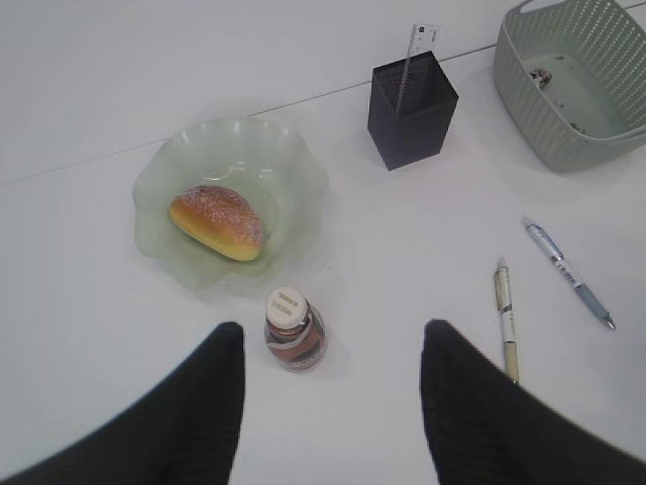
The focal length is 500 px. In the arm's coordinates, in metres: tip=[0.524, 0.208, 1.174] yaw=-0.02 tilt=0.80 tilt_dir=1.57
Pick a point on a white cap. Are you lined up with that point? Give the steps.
White cap: at (286, 308)
Going straight down, the gripper lands at: (334, 433)
Offset right in the picture ~ -0.038 m
Offset up in the picture ~ 0.081 m
Picture right, in the arm's axes = (cos(yaw), sin(yaw)) = (cos(-0.02), sin(-0.02)) = (1.000, -0.020)
Picture up, in the arm's axes = (-sin(yaw), cos(yaw)) = (0.020, 1.000)
Move = offset right * picture right + offset up * picture up = -0.038 * (1.000, -0.020) + 0.081 * (0.020, 1.000) = (-0.036, 0.082) m
Goal = tip + move = (0.524, 0.208) + (-0.036, 0.082) = (0.488, 0.290) m
Distance to move = sqrt((-0.036)**2 + 0.082**2) = 0.090 m
Lined up (within 0.02 m)? 0.090 >= 0.02, so no
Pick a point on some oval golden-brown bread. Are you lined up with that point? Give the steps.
Oval golden-brown bread: at (214, 214)
Going straight down, the gripper lands at: (334, 433)
Offset right in the picture ~ -0.129 m
Offset up in the picture ~ 0.211 m
Picture right, in the arm's axes = (cos(yaw), sin(yaw)) = (cos(-0.02), sin(-0.02)) = (1.000, -0.020)
Picture up, in the arm's axes = (-sin(yaw), cos(yaw)) = (0.020, 1.000)
Move = offset right * picture right + offset up * picture up = -0.129 * (1.000, -0.020) + 0.211 * (0.020, 1.000) = (-0.125, 0.214) m
Goal = tip + move = (0.524, 0.208) + (-0.125, 0.214) = (0.399, 0.422) m
Distance to move = sqrt((-0.125)**2 + 0.214**2) = 0.248 m
Lined up (within 0.02 m)? 0.248 >= 0.02, so no
